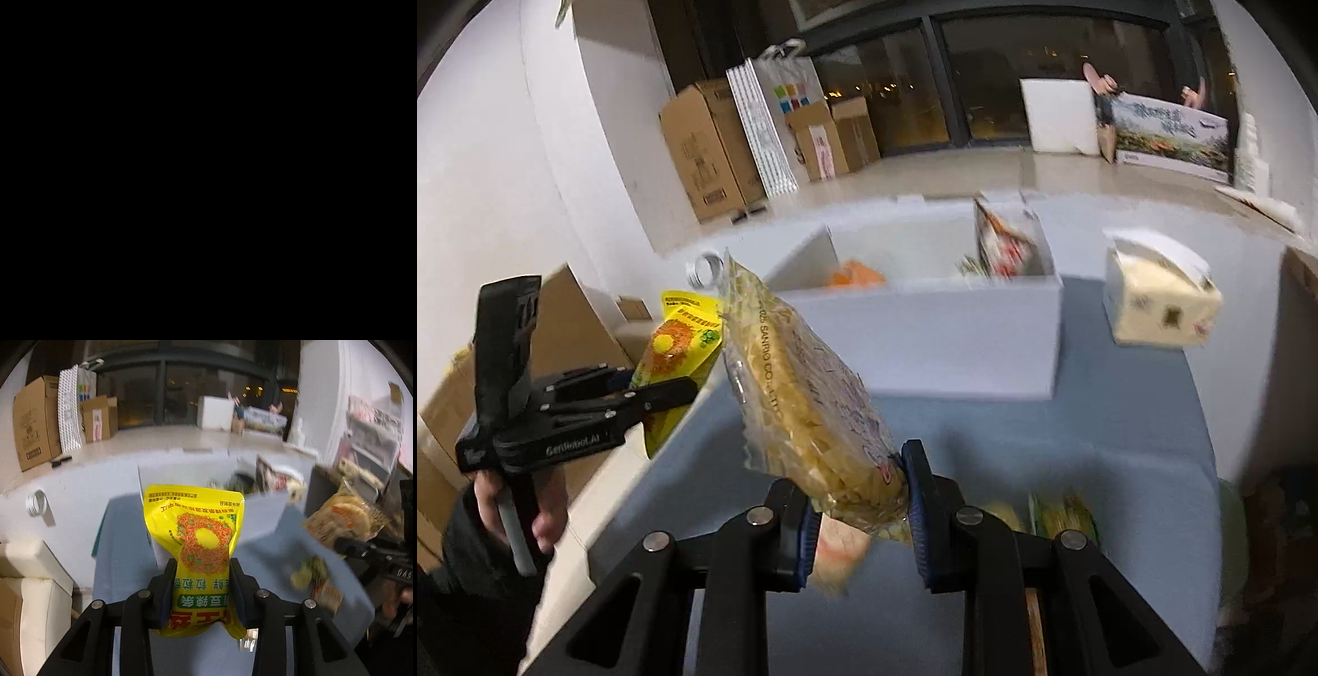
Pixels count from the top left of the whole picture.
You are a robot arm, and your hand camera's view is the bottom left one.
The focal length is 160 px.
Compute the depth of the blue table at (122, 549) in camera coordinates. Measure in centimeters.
28.8
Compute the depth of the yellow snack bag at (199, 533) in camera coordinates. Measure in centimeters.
11.1
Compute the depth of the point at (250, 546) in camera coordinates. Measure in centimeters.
33.0
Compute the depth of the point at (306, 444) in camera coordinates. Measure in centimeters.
70.5
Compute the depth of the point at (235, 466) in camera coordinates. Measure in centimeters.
45.4
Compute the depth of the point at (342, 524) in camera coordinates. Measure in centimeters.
12.5
